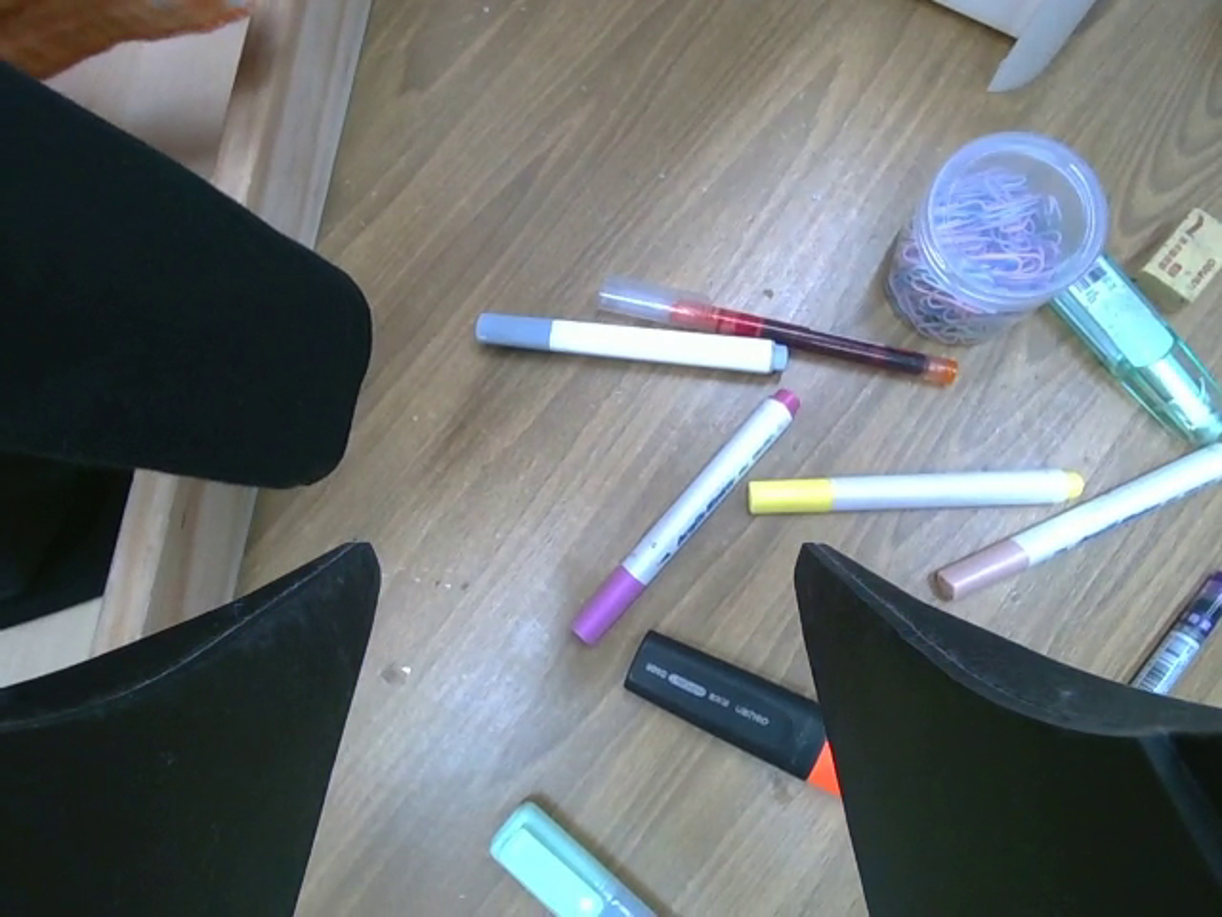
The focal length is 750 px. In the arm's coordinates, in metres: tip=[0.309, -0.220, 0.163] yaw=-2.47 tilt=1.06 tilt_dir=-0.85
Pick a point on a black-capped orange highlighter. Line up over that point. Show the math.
Black-capped orange highlighter: pixel (736, 705)
Spot straight below the gripper: (629, 583)
Offset right in the image ≈ 0.038 m
Offset up in the image ≈ -0.043 m
Image right, in the arm's axes = (cos(yaw), sin(yaw)) = (cos(-2.47), sin(-2.47)) = (-0.783, -0.622)
Image up, in the arm's axes = (-sin(yaw), cos(yaw)) = (0.622, -0.783)
Move = offset right × image right + offset up × image up = 0.038 × (-0.783, -0.622) + (-0.043) × (0.622, -0.783) = (-0.056, 0.010) m
New position = tip + move = (0.309, -0.220) + (-0.056, 0.010) = (0.253, -0.210) m
Length of the move = √((-0.056)² + 0.010²) = 0.057 m
Lined up already (within 0.02 m)? 0.057 ≥ 0.02, so no
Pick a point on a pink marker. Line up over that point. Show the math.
Pink marker: pixel (770, 421)
Spot straight below the gripper: (629, 583)
Offset right in the image ≈ 0.054 m
Offset up in the image ≈ 0.061 m
Image right, in the arm's axes = (cos(yaw), sin(yaw)) = (cos(-2.47), sin(-2.47)) = (-0.783, -0.622)
Image up, in the arm's axes = (-sin(yaw), cos(yaw)) = (0.622, -0.783)
Move = offset right × image right + offset up × image up = 0.054 × (-0.783, -0.622) + 0.061 × (0.622, -0.783) = (-0.004, -0.081) m
New position = tip + move = (0.309, -0.220) + (-0.004, -0.081) = (0.305, -0.301) m
Length of the move = √((-0.004)² + (-0.081)²) = 0.081 m
Lined up already (within 0.02 m)? 0.081 ≥ 0.02, so no
